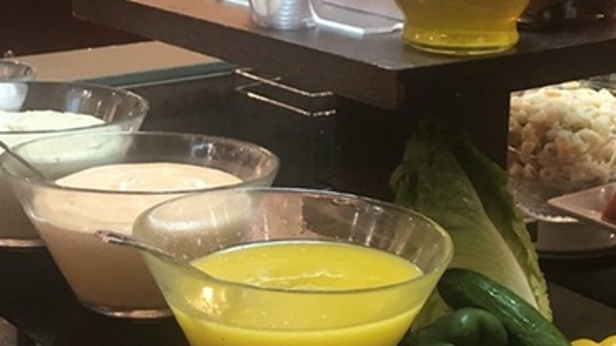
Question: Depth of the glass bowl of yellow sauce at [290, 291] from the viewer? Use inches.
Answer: The glass bowl of yellow sauce at [290, 291] sits about 41.7 in away.

